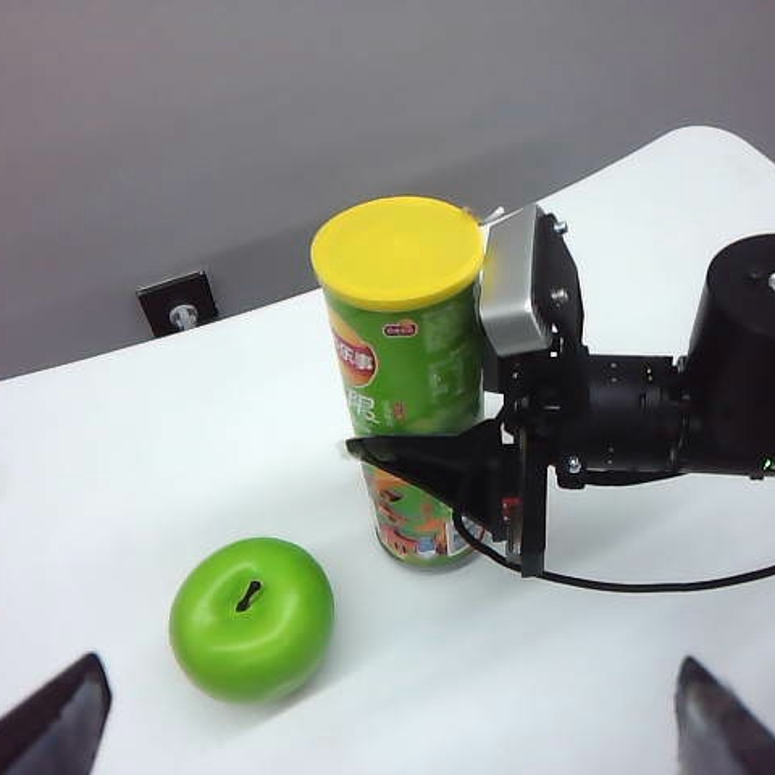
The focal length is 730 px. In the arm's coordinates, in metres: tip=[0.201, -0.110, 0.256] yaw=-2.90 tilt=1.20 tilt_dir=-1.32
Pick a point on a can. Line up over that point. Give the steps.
Can: at (407, 389)
Spot straight below the gripper: below the picture
Offset right in the picture ≈ -0.017 m
Offset up in the picture ≈ 0.169 m
Picture right, in the arm's axes = (cos(yaw), sin(yaw)) = (cos(-2.90), sin(-2.90)) = (-0.971, -0.239)
Picture up, in the arm's axes = (-sin(yaw), cos(yaw)) = (0.239, -0.971)
Move = offset right × picture right + offset up × picture up = -0.017 × (-0.971, -0.239) + 0.169 × (0.239, -0.971) = (0.057, -0.160) m
Goal = tip + move = (0.201, -0.110) + (0.057, -0.160) = (0.258, -0.270) m
Distance to move = √(0.057² + (-0.160)²) = 0.170 m
Lined up before moving (within 0.02 m)? 0.170 ≥ 0.02, so no
